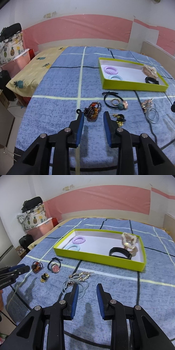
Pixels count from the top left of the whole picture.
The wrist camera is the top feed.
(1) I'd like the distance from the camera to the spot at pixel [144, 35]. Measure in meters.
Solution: 1.040 meters.
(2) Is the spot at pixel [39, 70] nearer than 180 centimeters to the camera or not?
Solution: Yep.
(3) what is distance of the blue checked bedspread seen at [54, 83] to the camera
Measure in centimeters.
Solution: 23.7 centimeters.
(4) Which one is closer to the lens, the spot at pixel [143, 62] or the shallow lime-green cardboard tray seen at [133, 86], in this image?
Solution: The shallow lime-green cardboard tray seen at [133, 86].
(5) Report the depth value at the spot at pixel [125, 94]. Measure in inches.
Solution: 8.2 inches.
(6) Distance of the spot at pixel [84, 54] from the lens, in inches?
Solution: 16.4 inches.
